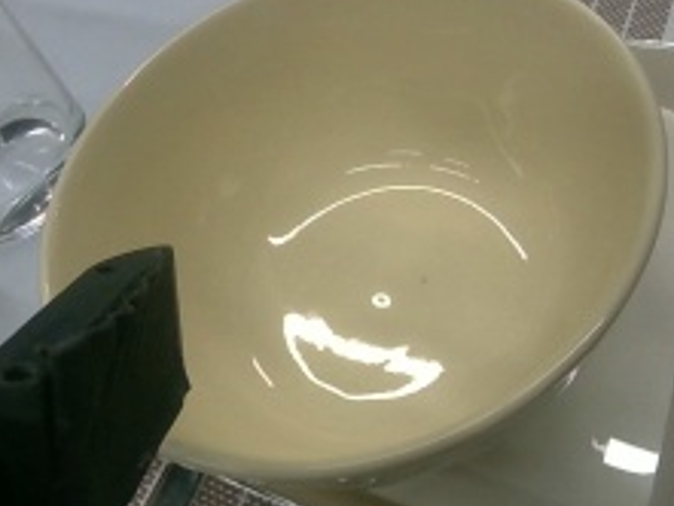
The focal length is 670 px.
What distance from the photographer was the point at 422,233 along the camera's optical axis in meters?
0.177

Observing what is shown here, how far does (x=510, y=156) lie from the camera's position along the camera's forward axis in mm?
171

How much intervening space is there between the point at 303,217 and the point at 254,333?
0.035 meters

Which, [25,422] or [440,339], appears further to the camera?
[440,339]

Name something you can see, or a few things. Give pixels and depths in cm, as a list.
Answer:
- bowl [361, 205]: 18.5 cm

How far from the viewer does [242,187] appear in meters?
0.177

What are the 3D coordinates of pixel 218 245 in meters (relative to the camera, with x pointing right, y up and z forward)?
(-0.030, 0.002, 0.172)

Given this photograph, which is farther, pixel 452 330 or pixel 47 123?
pixel 47 123

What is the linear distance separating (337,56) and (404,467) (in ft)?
0.371

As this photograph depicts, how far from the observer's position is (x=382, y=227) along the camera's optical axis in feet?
0.594

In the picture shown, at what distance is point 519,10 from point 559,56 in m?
0.015

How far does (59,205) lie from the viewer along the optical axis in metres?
0.140

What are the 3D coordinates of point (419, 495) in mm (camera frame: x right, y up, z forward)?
(20, -57, 157)

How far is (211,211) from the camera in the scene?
172mm

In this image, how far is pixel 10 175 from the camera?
22.2cm

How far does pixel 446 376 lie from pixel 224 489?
0.211 ft

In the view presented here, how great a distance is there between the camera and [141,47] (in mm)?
283

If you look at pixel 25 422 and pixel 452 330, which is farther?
pixel 452 330
